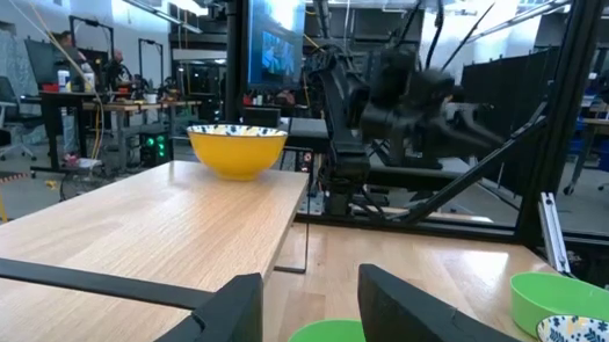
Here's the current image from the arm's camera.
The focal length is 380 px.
Distance from the fingertips to the blue-white-yellow floral mini bowl at (572, 335): 399 millimetres.
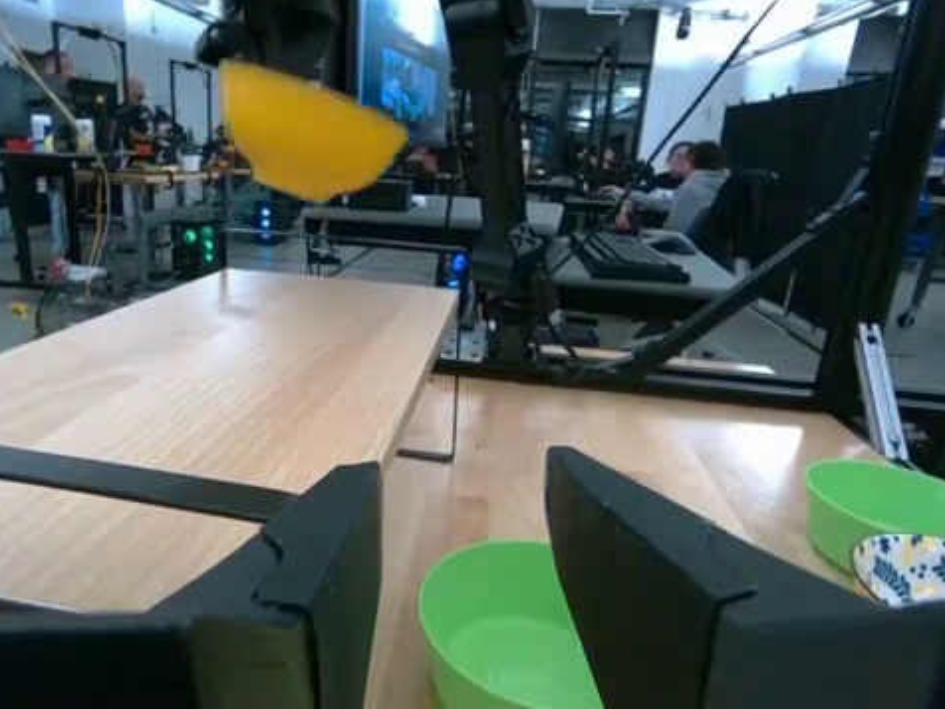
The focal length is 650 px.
Distance from the fingertips to the green bowl at (509, 662): 258 millimetres.
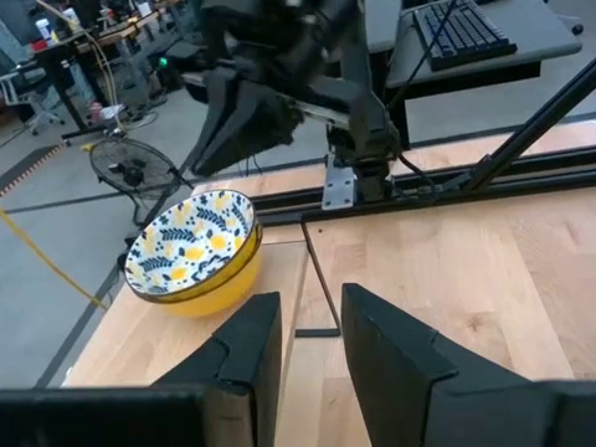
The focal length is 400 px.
Distance from the fingertips to the blue-white-yellow floral mini bowl at (193, 265): 269 millimetres.
